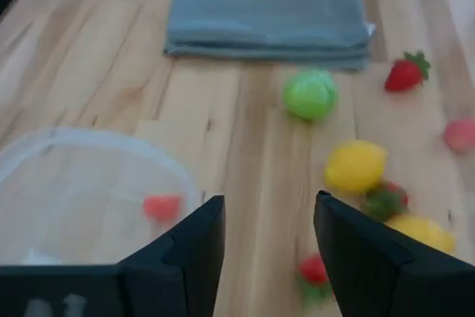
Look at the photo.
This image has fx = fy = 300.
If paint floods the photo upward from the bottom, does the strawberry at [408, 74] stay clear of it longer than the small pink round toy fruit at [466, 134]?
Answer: yes
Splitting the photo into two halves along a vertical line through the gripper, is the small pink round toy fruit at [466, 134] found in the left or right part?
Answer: right
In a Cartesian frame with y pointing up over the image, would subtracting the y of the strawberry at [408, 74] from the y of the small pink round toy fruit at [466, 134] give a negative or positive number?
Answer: negative
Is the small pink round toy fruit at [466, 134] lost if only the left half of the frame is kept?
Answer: yes
